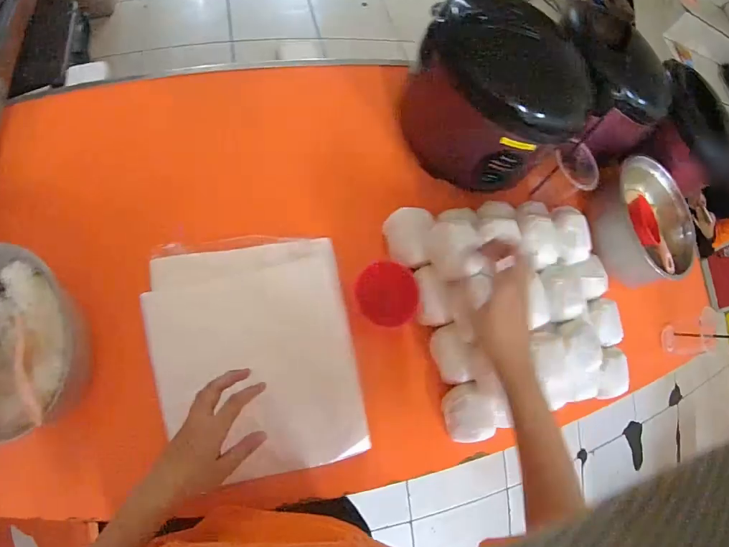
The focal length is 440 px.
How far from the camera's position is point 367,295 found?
575mm

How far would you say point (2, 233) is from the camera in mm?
495

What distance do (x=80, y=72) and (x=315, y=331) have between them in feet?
1.975

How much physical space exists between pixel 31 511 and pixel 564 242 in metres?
0.863

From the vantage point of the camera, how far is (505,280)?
452mm

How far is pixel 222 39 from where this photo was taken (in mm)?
1680

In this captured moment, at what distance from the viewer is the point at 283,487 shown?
0.506m

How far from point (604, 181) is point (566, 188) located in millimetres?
87

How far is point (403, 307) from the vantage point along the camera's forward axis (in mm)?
590

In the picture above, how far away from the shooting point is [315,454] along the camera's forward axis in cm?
53.9

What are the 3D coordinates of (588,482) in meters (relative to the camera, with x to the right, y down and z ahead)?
(0.998, 0.879, 1.568)

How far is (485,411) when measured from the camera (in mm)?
571

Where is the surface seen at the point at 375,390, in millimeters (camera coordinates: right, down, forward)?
(17, 154, 575)

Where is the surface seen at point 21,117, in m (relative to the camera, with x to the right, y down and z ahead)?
(-0.529, -0.249, 0.505)

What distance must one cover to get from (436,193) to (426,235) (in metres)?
0.135

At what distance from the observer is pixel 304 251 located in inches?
23.84
